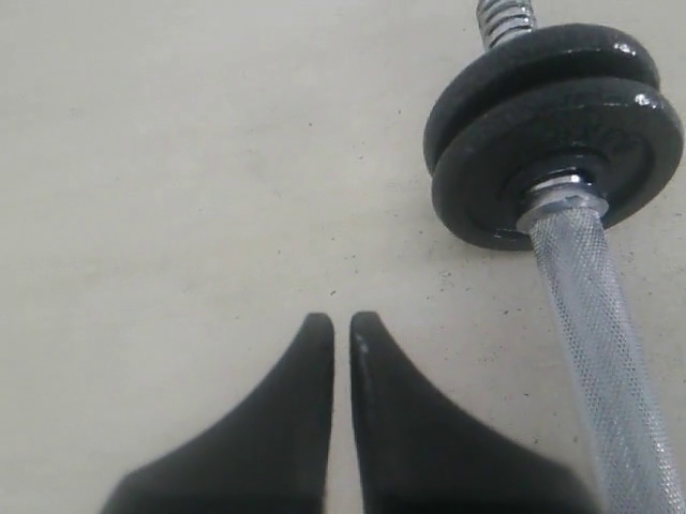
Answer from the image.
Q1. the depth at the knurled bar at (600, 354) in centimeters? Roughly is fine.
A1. approximately 18 cm

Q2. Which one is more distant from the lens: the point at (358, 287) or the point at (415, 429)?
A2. the point at (358, 287)

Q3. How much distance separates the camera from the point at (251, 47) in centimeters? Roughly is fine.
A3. approximately 32 cm

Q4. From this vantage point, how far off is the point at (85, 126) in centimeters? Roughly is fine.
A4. approximately 31 cm

